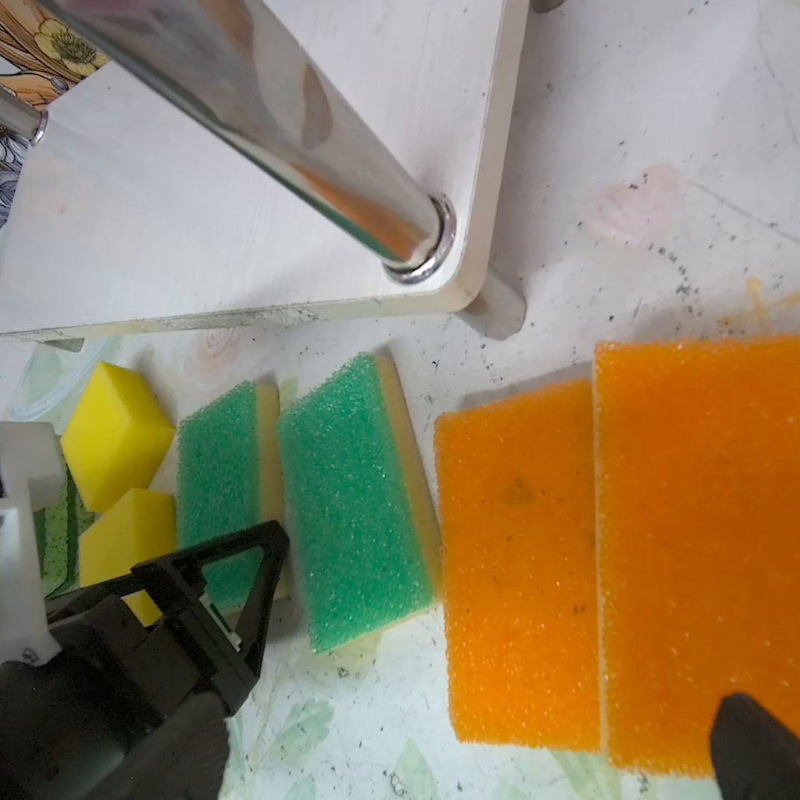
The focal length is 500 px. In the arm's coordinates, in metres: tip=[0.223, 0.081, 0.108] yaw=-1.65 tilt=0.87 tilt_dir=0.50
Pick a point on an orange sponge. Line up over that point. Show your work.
Orange sponge: pixel (730, 566)
Where the gripper would land: (598, 654)
Error right in the picture ≈ 0.041 m
Error up in the picture ≈ 0.025 m
Picture right, in the arm's axes = (cos(yaw), sin(yaw)) = (cos(-1.65), sin(-1.65)) = (-0.079, -0.997)
Picture up, in the arm's axes = (-sin(yaw), cos(yaw)) = (0.997, -0.079)
Move = error right · picture right + error up · picture up = 0.041 · (-0.079, -0.997) + 0.025 · (0.997, -0.079) = (0.022, -0.043) m
Goal = tip + move = (0.223, 0.081) + (0.022, -0.043) = (0.245, 0.038) m
Length of the move = √(0.022² + (-0.043)²) = 0.048 m
Lined up before the move (within 0.02 m)? 0.048 ≥ 0.02, so no
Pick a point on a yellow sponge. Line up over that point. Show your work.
Yellow sponge: pixel (118, 436)
Where the gripper would land: (598, 654)
Error right in the picture ≈ -0.316 m
Error up in the picture ≈ 0.103 m
Picture right, in the arm's axes = (cos(yaw), sin(yaw)) = (cos(-1.65), sin(-1.65)) = (-0.079, -0.997)
Picture up, in the arm's axes = (-sin(yaw), cos(yaw)) = (0.997, -0.079)
Move = error right · picture right + error up · picture up = -0.316 · (-0.079, -0.997) + 0.103 · (0.997, -0.079) = (0.128, 0.307) m
Goal = tip + move = (0.223, 0.081) + (0.128, 0.307) = (0.351, 0.388) m
Length of the move = √(0.128² + 0.307²) = 0.333 m
Lined up before the move (within 0.02 m)? 0.333 ≥ 0.02, so no
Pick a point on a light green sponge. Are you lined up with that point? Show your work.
Light green sponge: pixel (357, 492)
Where the gripper would land: (598, 654)
Error right in the picture ≈ -0.110 m
Error up in the picture ≈ 0.055 m
Picture right, in the arm's axes = (cos(yaw), sin(yaw)) = (cos(-1.65), sin(-1.65)) = (-0.079, -0.997)
Picture up, in the arm's axes = (-sin(yaw), cos(yaw)) = (0.997, -0.079)
Move = error right · picture right + error up · picture up = -0.110 · (-0.079, -0.997) + 0.055 · (0.997, -0.079) = (0.064, 0.105) m
Goal = tip + move = (0.223, 0.081) + (0.064, 0.105) = (0.287, 0.186) m
Length of the move = √(0.064² + 0.105²) = 0.123 m
Lined up (within 0.02 m)? 0.123 ≥ 0.02, so no
